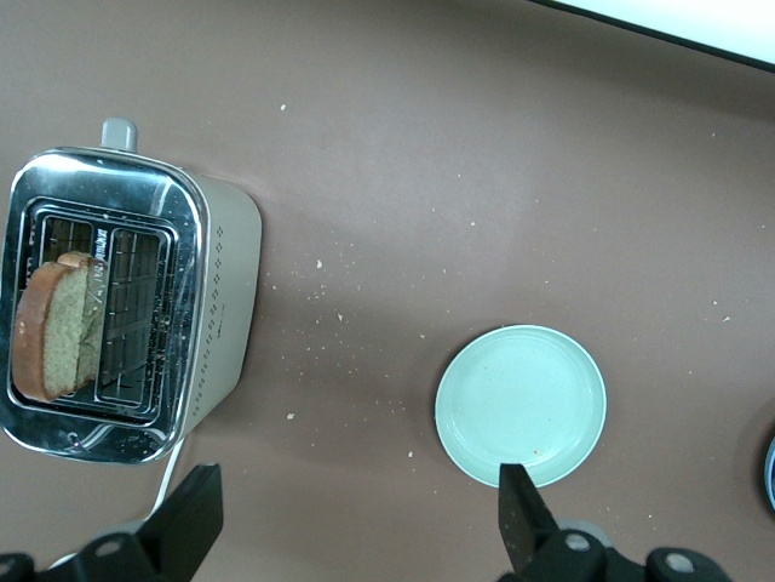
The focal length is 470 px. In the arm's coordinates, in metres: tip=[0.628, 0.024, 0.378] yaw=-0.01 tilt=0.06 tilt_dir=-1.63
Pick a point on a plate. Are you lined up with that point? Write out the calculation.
Plate: pixel (521, 399)
Going straight down, the gripper lands at: (383, 301)
Error right in the image ≈ 0.160 m
Error up in the image ≈ -0.121 m
Image right, in the arm's axes = (cos(yaw), sin(yaw)) = (cos(-0.01), sin(-0.01)) = (1.000, -0.010)
Image up, in the arm's axes = (-sin(yaw), cos(yaw)) = (0.010, 1.000)
Move = error right × image right + error up × image up = 0.160 × (1.000, -0.010) + (-0.121) × (0.010, 1.000) = (0.159, -0.123) m
New position = tip + move = (0.628, 0.024) + (0.159, -0.123) = (0.787, -0.099) m
Distance to move = √(0.159² + (-0.123)²) = 0.201 m
Lined up (within 0.02 m)? 0.201 ≥ 0.02, so no
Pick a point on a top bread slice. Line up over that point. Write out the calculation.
Top bread slice: pixel (61, 312)
Going straight down, the gripper lands at: (383, 301)
Error right in the image ≈ -0.221 m
Error up in the image ≈ 0.032 m (as if seen from straight overhead; perspective puts the point's pixel below the landing spot)
Image right, in the arm's axes = (cos(yaw), sin(yaw)) = (cos(-0.01), sin(-0.01)) = (1.000, -0.010)
Image up, in the arm's axes = (-sin(yaw), cos(yaw)) = (0.010, 1.000)
Move = error right × image right + error up × image up = -0.221 × (1.000, -0.010) + 0.032 × (0.010, 1.000) = (-0.221, 0.034) m
New position = tip + move = (0.628, 0.024) + (-0.221, 0.034) = (0.407, 0.058) m
Distance to move = √((-0.221)² + 0.034²) = 0.224 m
Lined up already (within 0.02 m)? 0.224 ≥ 0.02, so no
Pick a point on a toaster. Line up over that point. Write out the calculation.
Toaster: pixel (173, 233)
Going straight down, the gripper lands at: (383, 301)
Error right in the image ≈ -0.155 m
Error up in the image ≈ 0.084 m
Image right, in the arm's axes = (cos(yaw), sin(yaw)) = (cos(-0.01), sin(-0.01)) = (1.000, -0.010)
Image up, in the arm's axes = (-sin(yaw), cos(yaw)) = (0.010, 1.000)
Move = error right × image right + error up × image up = -0.155 × (1.000, -0.010) + 0.084 × (0.010, 1.000) = (-0.154, 0.086) m
New position = tip + move = (0.628, 0.024) + (-0.154, 0.086) = (0.474, 0.110) m
Distance to move = √((-0.154)² + 0.086²) = 0.176 m
Lined up already (within 0.02 m)? 0.176 ≥ 0.02, so no
